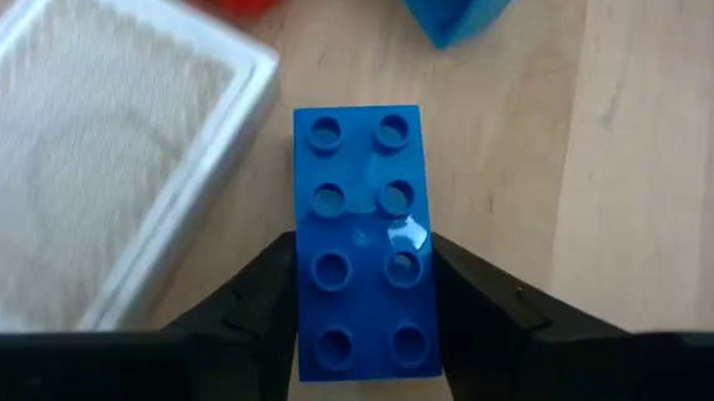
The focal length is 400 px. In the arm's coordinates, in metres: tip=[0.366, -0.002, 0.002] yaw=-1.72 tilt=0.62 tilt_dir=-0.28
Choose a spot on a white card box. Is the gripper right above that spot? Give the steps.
White card box: pixel (83, 140)
Spot straight below the gripper: (358, 249)
Offset right in the image ≈ -0.068 m
Offset up in the image ≈ 0.024 m
Image right, in the arm's axes = (cos(yaw), sin(yaw)) = (cos(-1.72), sin(-1.72)) = (-0.149, -0.989)
Image up, in the arm's axes = (-sin(yaw), cos(yaw)) = (0.989, -0.149)
Move = offset right * image right + offset up * image up = -0.068 * (-0.149, -0.989) + 0.024 * (0.989, -0.149) = (0.034, 0.064) m
Goal = tip + move = (0.366, -0.002) + (0.034, 0.064) = (0.400, 0.062) m
Length of the move = sqrt(0.034^2 + 0.064^2) = 0.072 m
Lined up (within 0.02 m)? 0.072 >= 0.02, so no
